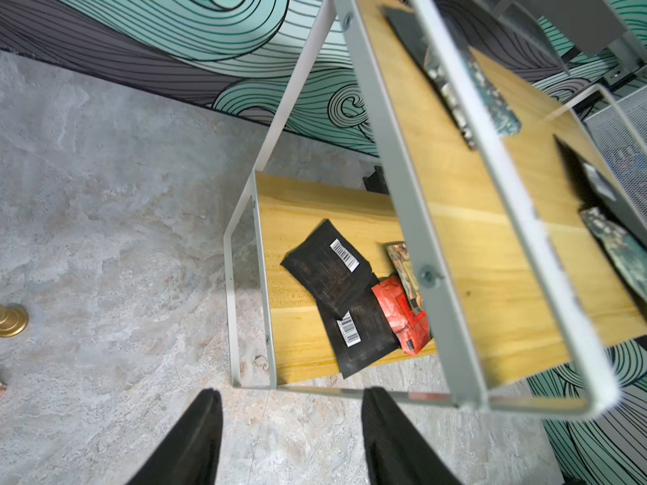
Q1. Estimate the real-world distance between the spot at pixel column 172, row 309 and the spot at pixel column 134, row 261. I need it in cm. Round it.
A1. 8

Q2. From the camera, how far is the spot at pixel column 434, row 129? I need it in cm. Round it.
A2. 13

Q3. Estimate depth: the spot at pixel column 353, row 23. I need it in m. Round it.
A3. 0.14

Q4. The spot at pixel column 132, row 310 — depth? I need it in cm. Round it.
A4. 31

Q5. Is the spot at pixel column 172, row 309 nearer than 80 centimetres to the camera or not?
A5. Yep.

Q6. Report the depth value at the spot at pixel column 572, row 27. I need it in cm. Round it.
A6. 36

